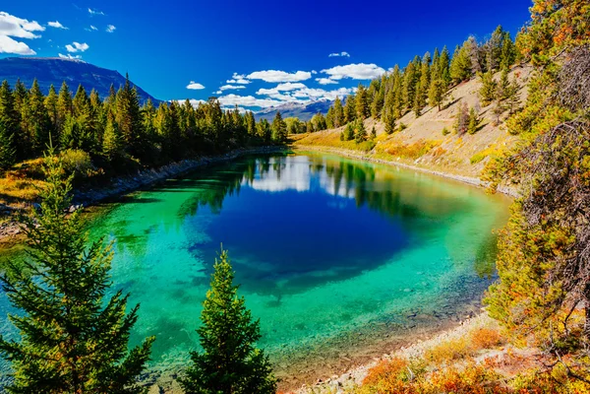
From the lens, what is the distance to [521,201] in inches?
449

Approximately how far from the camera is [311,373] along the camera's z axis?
1514 cm

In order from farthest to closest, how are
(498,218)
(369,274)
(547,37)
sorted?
1. (498,218)
2. (369,274)
3. (547,37)

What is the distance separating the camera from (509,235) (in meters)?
12.3

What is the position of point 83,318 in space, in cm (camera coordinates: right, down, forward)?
(-604, 346, 893)

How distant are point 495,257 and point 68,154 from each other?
2243 inches

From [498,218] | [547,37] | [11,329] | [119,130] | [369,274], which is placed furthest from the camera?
[119,130]

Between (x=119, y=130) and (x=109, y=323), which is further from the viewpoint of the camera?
(x=119, y=130)

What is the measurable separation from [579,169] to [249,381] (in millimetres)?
11207

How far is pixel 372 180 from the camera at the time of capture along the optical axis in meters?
72.6

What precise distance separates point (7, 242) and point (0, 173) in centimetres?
1424

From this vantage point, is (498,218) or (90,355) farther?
(498,218)

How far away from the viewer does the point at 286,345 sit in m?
17.4

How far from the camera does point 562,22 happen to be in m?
9.43

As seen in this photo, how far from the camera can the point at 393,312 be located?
20.5m

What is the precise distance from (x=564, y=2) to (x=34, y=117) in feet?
237

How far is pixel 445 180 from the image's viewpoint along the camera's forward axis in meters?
70.5

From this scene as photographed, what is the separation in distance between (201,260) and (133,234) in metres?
11.3

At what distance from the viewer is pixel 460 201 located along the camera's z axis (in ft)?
169

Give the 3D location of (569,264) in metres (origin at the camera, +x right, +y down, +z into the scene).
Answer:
(7.83, 1.92, 8.93)

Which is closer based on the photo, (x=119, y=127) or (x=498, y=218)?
(x=498, y=218)

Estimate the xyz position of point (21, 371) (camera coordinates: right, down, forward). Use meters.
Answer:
(-7.09, 4.52, 8.11)

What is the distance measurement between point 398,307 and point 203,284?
47.4 feet
